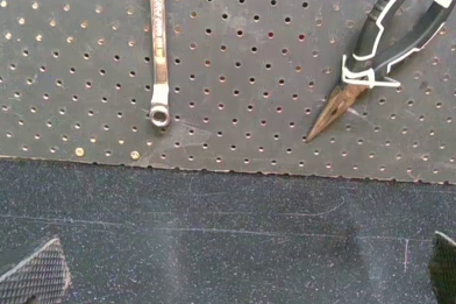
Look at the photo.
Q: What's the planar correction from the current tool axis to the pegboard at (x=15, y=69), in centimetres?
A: 20.8cm to the left, 3.2cm down
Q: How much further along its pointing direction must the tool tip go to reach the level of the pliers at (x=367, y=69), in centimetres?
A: 22.4cm
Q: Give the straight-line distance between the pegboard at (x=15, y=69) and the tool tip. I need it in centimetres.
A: 30.9cm
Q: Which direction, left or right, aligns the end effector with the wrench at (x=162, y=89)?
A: left
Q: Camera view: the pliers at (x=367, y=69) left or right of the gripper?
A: right
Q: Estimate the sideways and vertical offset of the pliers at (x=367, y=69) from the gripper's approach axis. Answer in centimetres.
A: 8.8cm to the right, 2.5cm down
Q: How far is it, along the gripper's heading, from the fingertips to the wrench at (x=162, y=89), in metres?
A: 0.226m
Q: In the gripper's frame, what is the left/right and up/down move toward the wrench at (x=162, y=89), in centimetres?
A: 8.1cm to the left, 4.8cm down
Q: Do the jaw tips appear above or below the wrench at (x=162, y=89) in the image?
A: below
